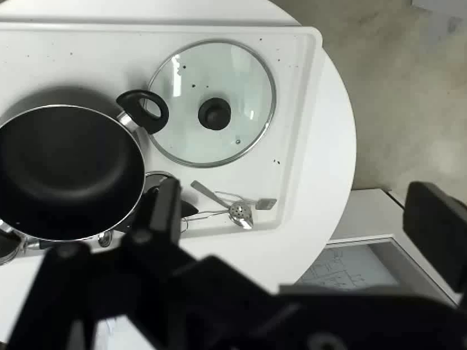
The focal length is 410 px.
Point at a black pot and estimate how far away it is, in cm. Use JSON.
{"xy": [61, 171], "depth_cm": 74.3}
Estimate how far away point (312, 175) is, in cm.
87.1
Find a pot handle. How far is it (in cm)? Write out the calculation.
Location: (143, 111)
Edge pixels: (129, 91), (164, 126)
Apparent span = √((164 − 129)² + (126 − 91)²) = 49 px
Real span ≈ 7.5 cm
Depth = focal length × real span / apparent span = 410 × 7.5 / 49 = 62.8 cm
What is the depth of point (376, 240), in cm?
164.4
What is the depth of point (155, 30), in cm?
65.3
